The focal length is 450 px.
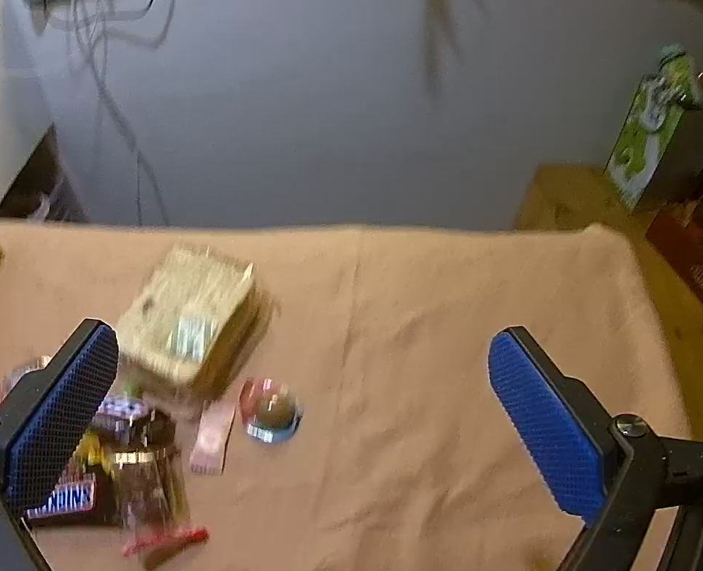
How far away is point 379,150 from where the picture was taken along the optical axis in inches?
30.12

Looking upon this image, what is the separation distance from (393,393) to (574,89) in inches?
25.12

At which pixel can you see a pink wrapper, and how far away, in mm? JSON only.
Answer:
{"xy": [214, 435], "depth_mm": 282}

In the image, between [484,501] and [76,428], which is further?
[484,501]

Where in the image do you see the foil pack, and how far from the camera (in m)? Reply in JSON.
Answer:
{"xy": [191, 314], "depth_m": 0.302}

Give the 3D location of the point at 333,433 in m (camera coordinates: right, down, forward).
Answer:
(-0.010, 0.099, 0.288)

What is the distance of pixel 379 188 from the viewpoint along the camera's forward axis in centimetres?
83.8

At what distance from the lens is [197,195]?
33.45 inches

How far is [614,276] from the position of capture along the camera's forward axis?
1.181ft

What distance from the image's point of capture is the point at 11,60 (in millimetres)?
522

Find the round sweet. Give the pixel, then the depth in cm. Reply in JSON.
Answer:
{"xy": [271, 413], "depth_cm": 28.8}

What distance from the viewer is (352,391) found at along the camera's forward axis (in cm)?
30.6

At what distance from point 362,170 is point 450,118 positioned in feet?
0.619

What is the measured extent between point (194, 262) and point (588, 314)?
32.2cm

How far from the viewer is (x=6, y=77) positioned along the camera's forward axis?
0.523 m

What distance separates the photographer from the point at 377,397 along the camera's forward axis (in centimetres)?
30.3

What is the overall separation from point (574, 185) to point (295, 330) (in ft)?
2.396

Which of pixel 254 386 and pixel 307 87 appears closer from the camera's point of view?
pixel 254 386

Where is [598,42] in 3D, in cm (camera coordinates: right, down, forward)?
(42.2, -36.9, 57.9)

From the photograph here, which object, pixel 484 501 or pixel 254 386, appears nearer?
pixel 484 501
